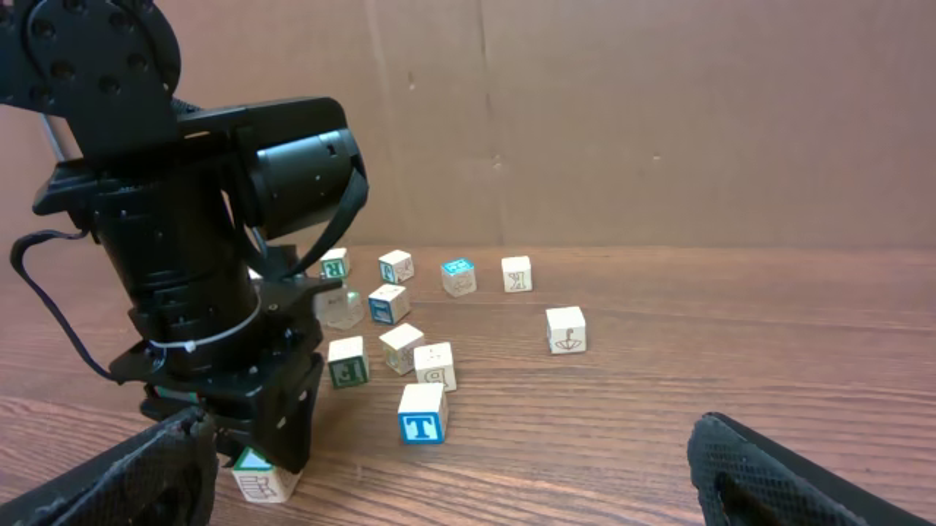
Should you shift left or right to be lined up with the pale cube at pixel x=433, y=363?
The pale cube at pixel x=433, y=363? left.

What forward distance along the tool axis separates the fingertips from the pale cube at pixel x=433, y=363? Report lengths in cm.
Around 24.0 centimetres to go.

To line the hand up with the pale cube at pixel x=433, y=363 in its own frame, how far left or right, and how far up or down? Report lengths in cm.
It's 2.6 centimetres left and 16.1 centimetres down.

